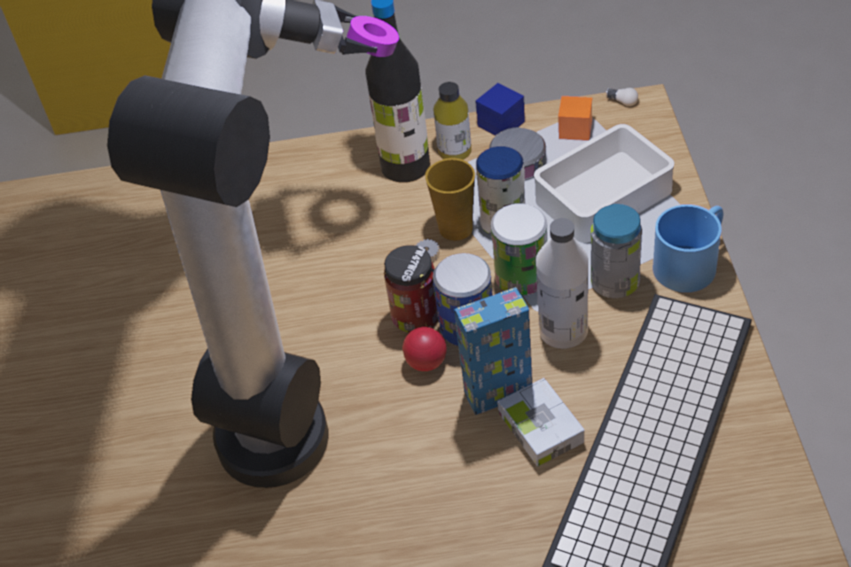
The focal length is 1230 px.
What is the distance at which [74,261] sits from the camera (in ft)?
5.899

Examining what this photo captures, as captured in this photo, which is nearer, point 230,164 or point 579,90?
point 230,164

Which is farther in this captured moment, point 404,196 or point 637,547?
point 404,196

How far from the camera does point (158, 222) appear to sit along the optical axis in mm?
1836

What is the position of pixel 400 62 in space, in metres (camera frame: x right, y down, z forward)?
(-0.035, -0.304, 1.693)

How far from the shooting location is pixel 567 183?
5.921 ft

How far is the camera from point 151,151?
3.796 ft

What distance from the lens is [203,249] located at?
1249 millimetres

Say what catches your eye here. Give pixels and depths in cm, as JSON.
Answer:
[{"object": "block", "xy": [500, 110], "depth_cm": 185.1}, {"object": "bottle", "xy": [397, 107], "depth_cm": 173.3}]

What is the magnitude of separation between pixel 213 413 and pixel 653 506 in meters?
0.524

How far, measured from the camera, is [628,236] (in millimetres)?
1566

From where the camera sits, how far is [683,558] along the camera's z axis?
1396mm

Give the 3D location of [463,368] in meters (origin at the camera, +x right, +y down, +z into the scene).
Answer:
(0.047, 0.106, 1.526)

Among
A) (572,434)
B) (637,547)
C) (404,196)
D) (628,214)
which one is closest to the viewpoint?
(637,547)

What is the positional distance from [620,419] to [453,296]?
0.839ft

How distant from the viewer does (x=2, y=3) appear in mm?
2916

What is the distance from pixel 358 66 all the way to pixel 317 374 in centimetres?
194.7

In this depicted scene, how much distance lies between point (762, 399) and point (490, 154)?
1.595ft
